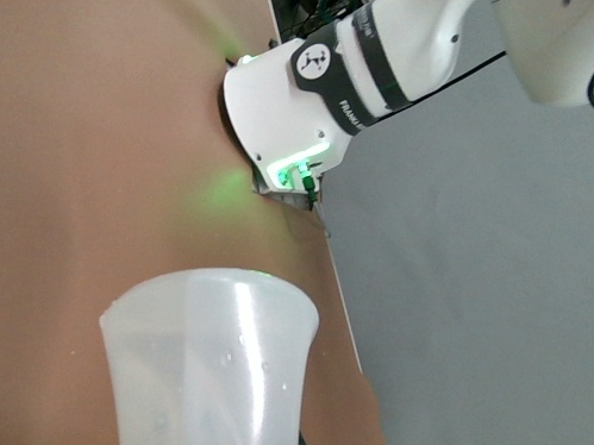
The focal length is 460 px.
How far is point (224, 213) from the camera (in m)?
0.48
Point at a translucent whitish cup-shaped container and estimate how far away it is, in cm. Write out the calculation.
Location: (207, 346)
Endpoints: (117, 412), (299, 412)
Apparent size = 299 - 117 = 182 px
Physical size ~ 4.9 cm
Distance = focal length * physical size / apparent size = 460 * 4.9 / 182 = 12.4 cm
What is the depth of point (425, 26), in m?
0.43
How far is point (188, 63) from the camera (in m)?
0.50
